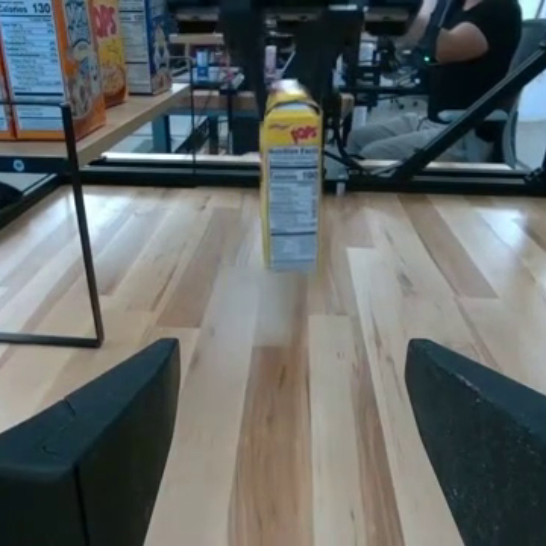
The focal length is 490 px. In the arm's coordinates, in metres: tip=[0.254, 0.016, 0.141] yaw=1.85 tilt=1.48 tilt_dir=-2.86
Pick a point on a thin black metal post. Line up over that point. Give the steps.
Thin black metal post: at (67, 111)
Spot straight below the gripper: below the picture
Offset right in the picture ≈ -0.128 m
Offset up in the picture ≈ 0.228 m
Picture right, in the arm's axes = (cos(yaw), sin(yaw)) = (cos(1.85), sin(1.85)) = (-0.276, 0.961)
Picture up, in the arm's axes = (-sin(yaw), cos(yaw)) = (-0.961, -0.276)
Move = offset right × picture right + offset up × picture up = -0.128 × (-0.276, 0.961) + 0.228 × (-0.961, -0.276) = (-0.184, -0.186) m
Goal = tip + move = (0.254, 0.016) + (-0.184, -0.186) = (0.070, -0.170) m
Length of the move = √((-0.184)² + (-0.186)²) = 0.262 m
Lined up already (within 0.02 m)? 0.262 ≥ 0.02, so no
